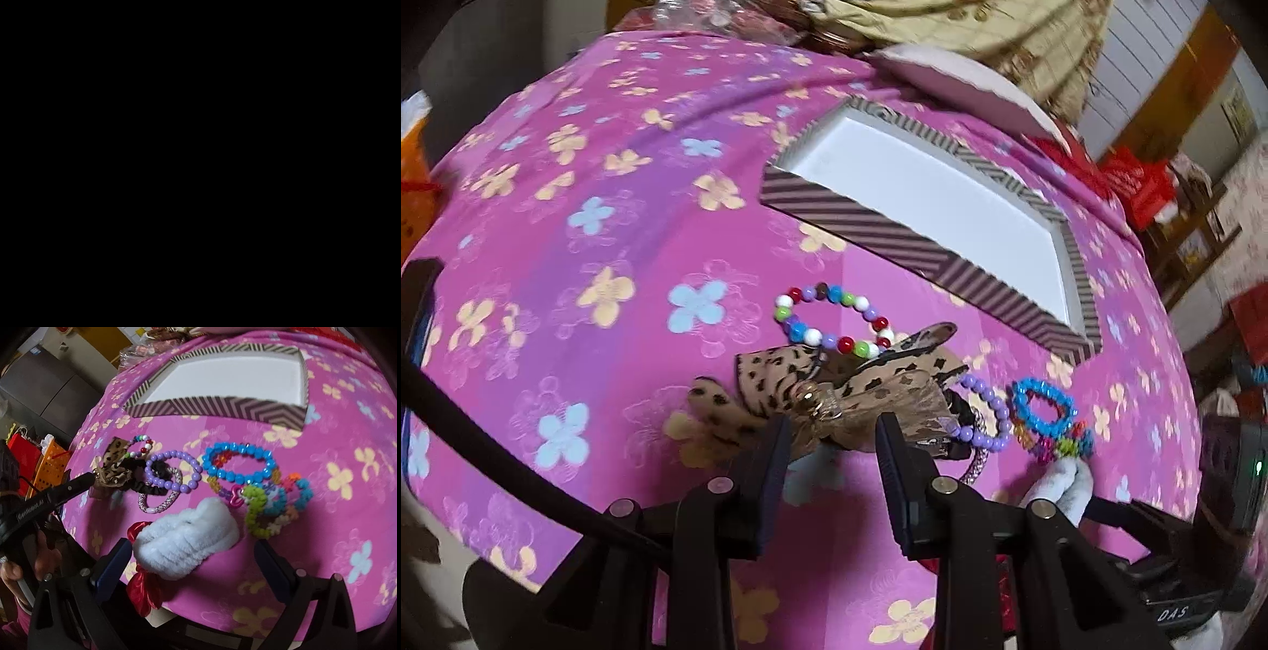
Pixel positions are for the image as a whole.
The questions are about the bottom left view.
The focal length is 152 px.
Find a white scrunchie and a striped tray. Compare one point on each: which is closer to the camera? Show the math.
White scrunchie: at (188, 541), depth ≈ 9.9 cm
Striped tray: at (223, 408), depth ≈ 16.1 cm
Compare the depths: 9.9 < 16.1
Closer to the camera: white scrunchie
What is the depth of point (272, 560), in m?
0.078
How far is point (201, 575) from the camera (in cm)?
13.1
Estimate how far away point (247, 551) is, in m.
0.121
